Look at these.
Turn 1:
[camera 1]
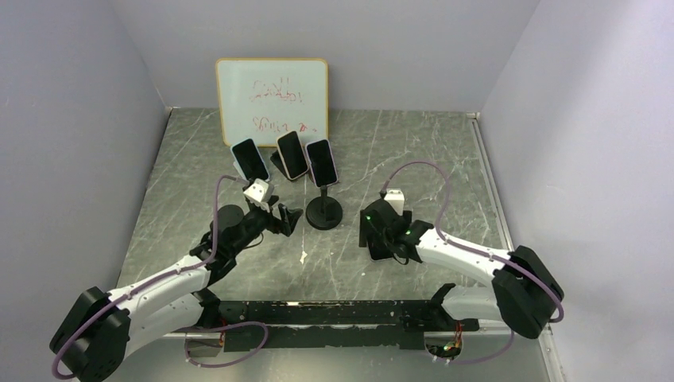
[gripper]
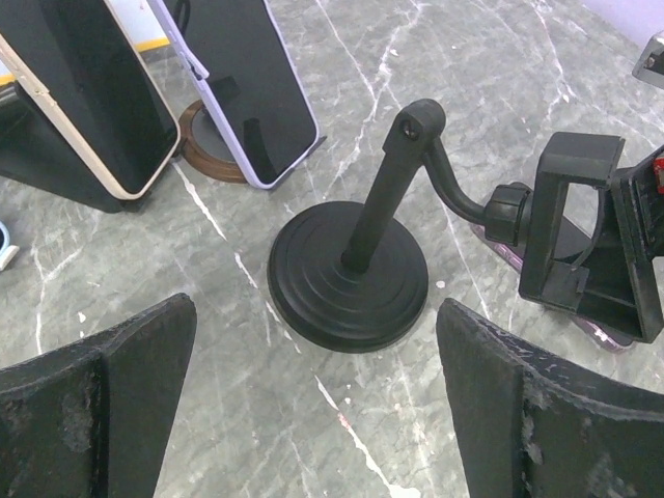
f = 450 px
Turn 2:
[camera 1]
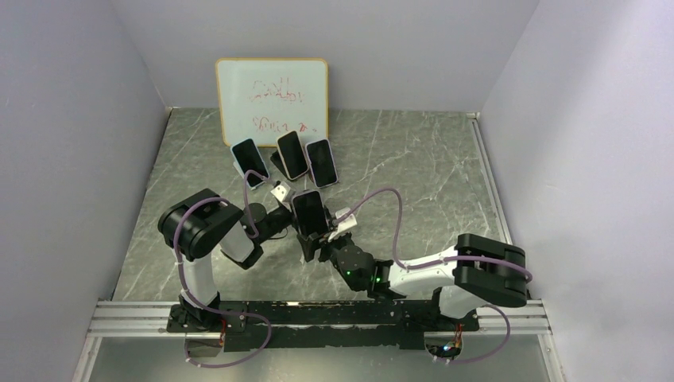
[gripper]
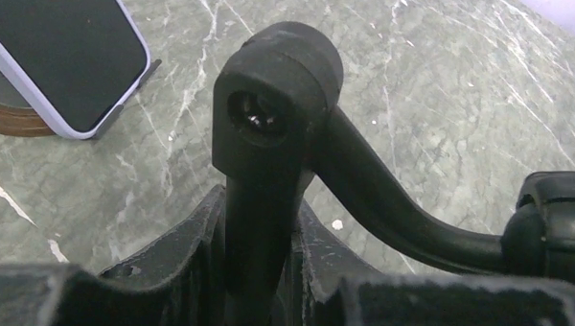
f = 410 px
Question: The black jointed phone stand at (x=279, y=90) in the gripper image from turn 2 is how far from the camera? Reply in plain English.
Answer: The range from the camera to the black jointed phone stand at (x=279, y=90) in the gripper image from turn 2 is 78 mm.

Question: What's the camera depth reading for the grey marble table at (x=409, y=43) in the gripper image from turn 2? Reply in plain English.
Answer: The distance between the lens and the grey marble table at (x=409, y=43) in the gripper image from turn 2 is 391 mm.

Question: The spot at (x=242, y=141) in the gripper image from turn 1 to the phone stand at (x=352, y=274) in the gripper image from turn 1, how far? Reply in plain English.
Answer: From the spot at (x=242, y=141) in the gripper image from turn 1 to the phone stand at (x=352, y=274) in the gripper image from turn 1 it is 115 mm.

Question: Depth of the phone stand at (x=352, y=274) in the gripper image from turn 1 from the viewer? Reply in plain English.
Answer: The phone stand at (x=352, y=274) in the gripper image from turn 1 has a depth from the camera of 302 mm.

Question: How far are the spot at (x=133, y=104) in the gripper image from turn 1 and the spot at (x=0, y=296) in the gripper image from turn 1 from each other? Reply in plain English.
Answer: A string stretched from the spot at (x=133, y=104) in the gripper image from turn 1 to the spot at (x=0, y=296) in the gripper image from turn 1 would measure 141 mm.

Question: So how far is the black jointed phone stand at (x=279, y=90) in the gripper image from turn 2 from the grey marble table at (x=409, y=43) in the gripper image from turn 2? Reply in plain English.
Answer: The grey marble table at (x=409, y=43) in the gripper image from turn 2 lies at a distance from the black jointed phone stand at (x=279, y=90) in the gripper image from turn 2 of about 348 mm.

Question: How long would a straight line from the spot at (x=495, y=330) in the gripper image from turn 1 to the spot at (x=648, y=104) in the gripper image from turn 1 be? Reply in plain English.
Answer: The straight-line distance between the spot at (x=495, y=330) in the gripper image from turn 1 and the spot at (x=648, y=104) in the gripper image from turn 1 is 549 mm.

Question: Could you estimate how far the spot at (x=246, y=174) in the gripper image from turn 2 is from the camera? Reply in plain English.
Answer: The distance from the camera to the spot at (x=246, y=174) in the gripper image from turn 2 is 90 mm.

